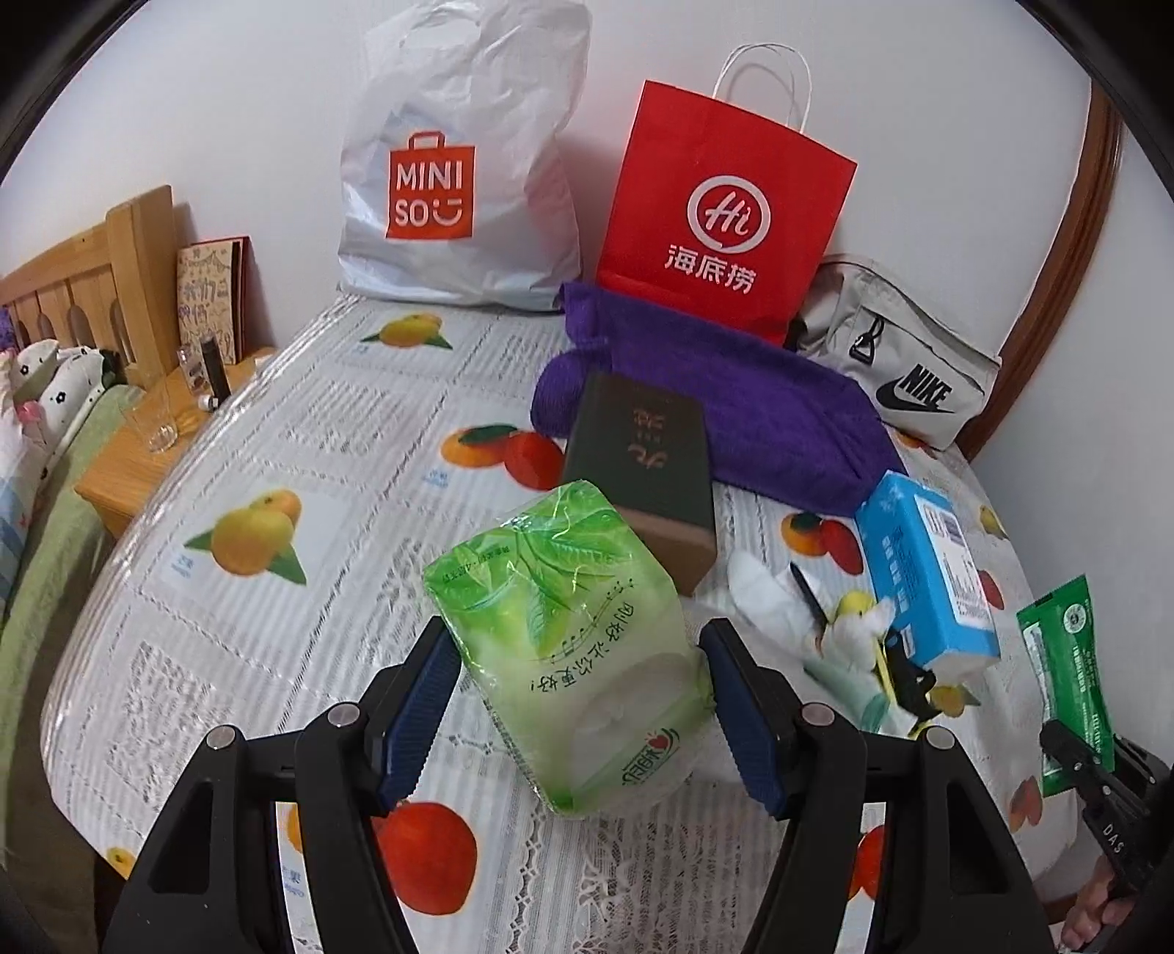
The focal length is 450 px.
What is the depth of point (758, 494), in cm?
32.9
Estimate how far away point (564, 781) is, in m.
0.095
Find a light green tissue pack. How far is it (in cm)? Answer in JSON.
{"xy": [573, 646], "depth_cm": 10.4}
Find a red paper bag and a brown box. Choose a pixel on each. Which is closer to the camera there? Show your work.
Red paper bag: pixel (727, 213), depth: about 36.3 cm
Brown box: pixel (646, 470), depth: about 22.3 cm
Comparison: 22.3 < 36.3
Closer: brown box
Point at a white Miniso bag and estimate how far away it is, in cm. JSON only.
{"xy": [456, 169], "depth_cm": 28.4}
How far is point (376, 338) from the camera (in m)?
0.358
